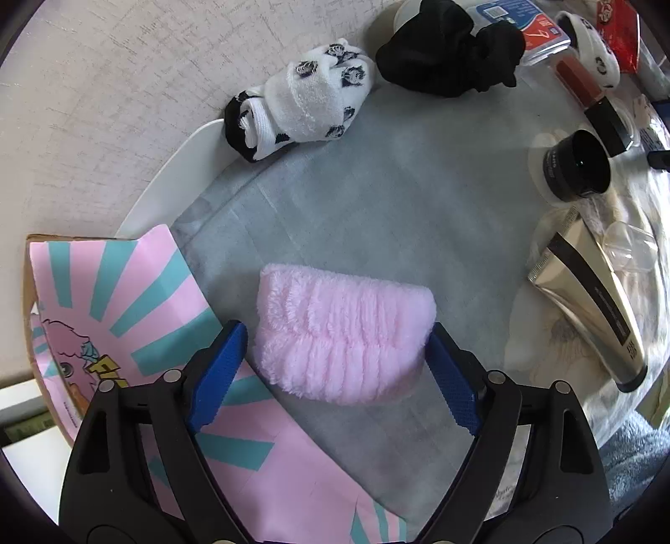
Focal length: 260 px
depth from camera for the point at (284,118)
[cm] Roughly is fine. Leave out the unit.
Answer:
11
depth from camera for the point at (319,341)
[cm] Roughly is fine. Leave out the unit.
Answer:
10
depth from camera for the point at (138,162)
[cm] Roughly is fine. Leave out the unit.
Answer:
10
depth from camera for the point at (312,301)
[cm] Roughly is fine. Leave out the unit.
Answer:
10
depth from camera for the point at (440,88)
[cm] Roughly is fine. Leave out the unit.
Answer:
11
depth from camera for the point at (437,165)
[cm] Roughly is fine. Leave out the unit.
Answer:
12
